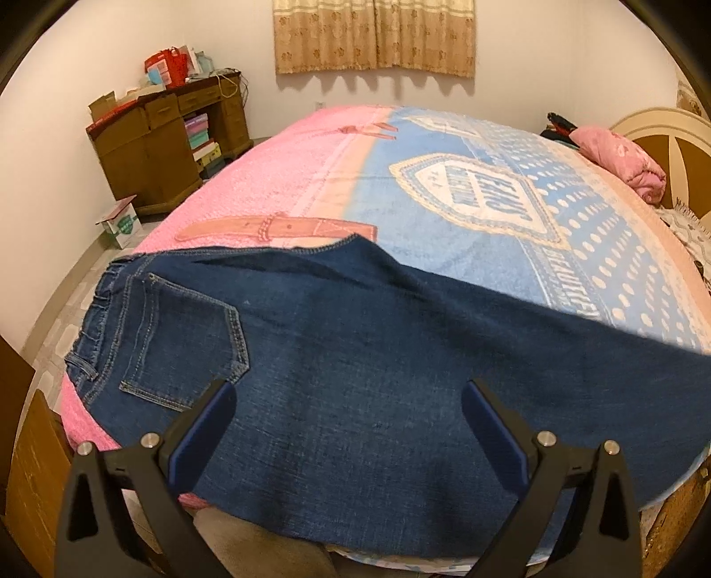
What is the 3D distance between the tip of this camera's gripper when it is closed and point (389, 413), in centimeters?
7.1

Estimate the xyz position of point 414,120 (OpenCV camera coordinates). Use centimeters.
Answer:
(23.1, -63.3, 76.5)

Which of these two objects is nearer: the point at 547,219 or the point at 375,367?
the point at 375,367

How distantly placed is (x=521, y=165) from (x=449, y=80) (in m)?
1.52

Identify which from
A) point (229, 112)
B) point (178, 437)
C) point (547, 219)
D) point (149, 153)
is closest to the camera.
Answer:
point (178, 437)

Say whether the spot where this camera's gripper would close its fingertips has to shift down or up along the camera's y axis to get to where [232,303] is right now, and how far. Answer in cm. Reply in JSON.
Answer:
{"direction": "up", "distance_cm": 3.5}

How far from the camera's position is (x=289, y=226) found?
309mm

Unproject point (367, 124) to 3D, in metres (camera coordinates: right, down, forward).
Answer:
(0.056, -0.510, 0.652)

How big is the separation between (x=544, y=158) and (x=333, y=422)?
1.06 m

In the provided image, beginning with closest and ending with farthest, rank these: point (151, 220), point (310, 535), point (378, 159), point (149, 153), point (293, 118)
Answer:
point (310, 535) < point (378, 159) < point (149, 153) < point (151, 220) < point (293, 118)

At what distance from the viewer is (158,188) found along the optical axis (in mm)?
1148

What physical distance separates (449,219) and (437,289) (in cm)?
16.5

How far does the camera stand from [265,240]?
0.29m

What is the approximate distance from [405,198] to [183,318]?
13.27 inches

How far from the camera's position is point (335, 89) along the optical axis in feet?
5.20

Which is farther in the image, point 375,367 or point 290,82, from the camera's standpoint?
point 290,82

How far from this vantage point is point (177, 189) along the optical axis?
1.26 metres

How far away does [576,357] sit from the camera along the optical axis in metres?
0.20

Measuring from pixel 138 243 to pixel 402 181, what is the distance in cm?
146.5

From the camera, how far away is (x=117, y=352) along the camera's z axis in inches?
7.67

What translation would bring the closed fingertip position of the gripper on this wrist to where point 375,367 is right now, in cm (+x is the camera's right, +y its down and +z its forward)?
(2.1, 1.3, 6.7)

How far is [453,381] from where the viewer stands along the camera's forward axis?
0.633 feet

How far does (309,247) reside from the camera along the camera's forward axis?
0.888 ft

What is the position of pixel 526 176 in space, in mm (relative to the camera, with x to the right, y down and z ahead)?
(432, -306, 497)

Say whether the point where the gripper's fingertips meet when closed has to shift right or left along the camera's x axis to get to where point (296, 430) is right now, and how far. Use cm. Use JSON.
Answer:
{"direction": "left", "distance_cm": 3.5}

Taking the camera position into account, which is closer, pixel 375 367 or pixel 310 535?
pixel 310 535

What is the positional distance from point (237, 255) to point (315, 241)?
0.09 m
